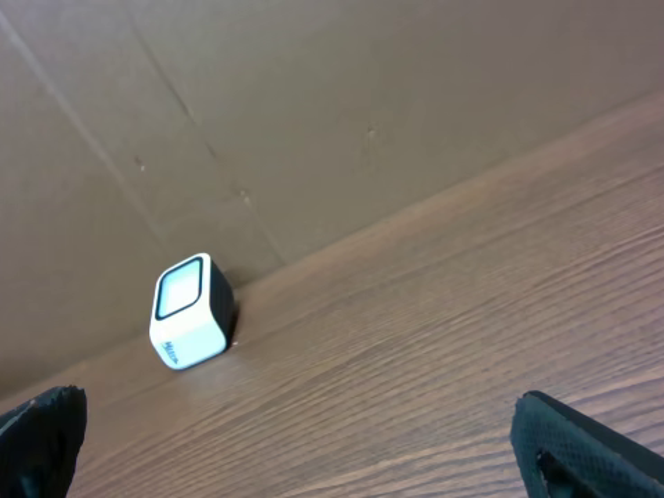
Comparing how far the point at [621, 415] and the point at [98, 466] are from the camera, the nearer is the point at [621, 415].
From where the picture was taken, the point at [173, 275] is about fifty-nine centimetres away.
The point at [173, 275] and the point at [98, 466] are twenty-four centimetres apart.
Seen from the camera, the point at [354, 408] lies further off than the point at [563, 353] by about five centimetres.
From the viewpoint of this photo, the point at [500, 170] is fifty-eight centimetres away.
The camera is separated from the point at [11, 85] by fifty-five centimetres.
